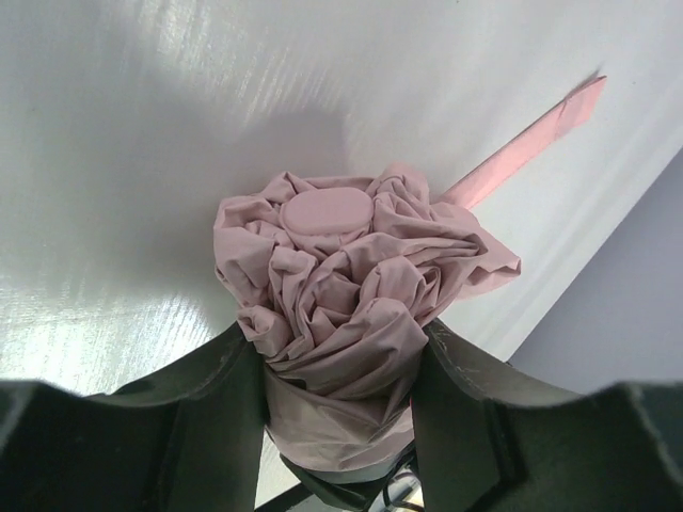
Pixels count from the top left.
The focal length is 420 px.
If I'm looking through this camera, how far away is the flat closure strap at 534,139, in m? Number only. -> 0.226
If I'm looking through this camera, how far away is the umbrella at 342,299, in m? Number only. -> 0.105
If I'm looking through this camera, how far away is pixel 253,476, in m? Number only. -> 0.107
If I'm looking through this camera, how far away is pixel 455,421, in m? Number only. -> 0.078
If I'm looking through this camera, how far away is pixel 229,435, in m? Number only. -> 0.085
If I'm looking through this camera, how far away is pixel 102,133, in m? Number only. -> 0.085
